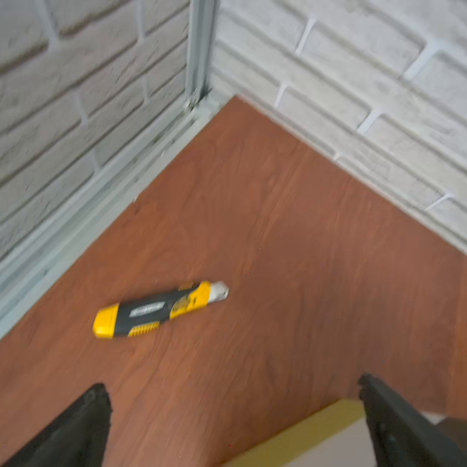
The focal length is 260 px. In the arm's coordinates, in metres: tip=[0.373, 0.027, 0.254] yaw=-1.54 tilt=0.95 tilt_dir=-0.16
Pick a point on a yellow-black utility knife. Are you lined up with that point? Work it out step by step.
Yellow-black utility knife: at (132, 318)
Where the gripper would land, going straight down: (187, 381)
Gap right in the picture ≈ -0.069 m
Gap up in the picture ≈ 0.060 m
Picture right, in the arm's axes = (cos(yaw), sin(yaw)) = (cos(-1.54), sin(-1.54)) = (0.031, -1.000)
Picture up, in the arm's axes = (-sin(yaw), cos(yaw)) = (1.000, 0.031)
Move = gap right · picture right + gap up · picture up = -0.069 · (0.031, -1.000) + 0.060 · (1.000, 0.031) = (0.058, 0.071) m
Target = tip + move = (0.373, 0.027) + (0.058, 0.071) = (0.431, 0.098) m
Length of the move = √(0.058² + 0.071²) = 0.092 m
Lined up (within 0.02 m)? 0.092 ≥ 0.02, so no
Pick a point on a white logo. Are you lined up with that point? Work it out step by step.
White logo: at (152, 307)
Where the gripper would land, going straight down: (187, 381)
Gap right in the picture ≈ -0.048 m
Gap up in the picture ≈ 0.073 m
Picture right, in the arm's axes = (cos(yaw), sin(yaw)) = (cos(-1.54), sin(-1.54)) = (0.031, -1.000)
Picture up, in the arm's axes = (-sin(yaw), cos(yaw)) = (1.000, 0.031)
Move = gap right · picture right + gap up · picture up = -0.048 · (0.031, -1.000) + 0.073 · (1.000, 0.031) = (0.072, 0.050) m
Target = tip + move = (0.373, 0.027) + (0.072, 0.050) = (0.445, 0.077) m
Length of the move = √(0.072² + 0.050²) = 0.088 m
Lined up (within 0.02 m)? 0.088 ≥ 0.02, so no
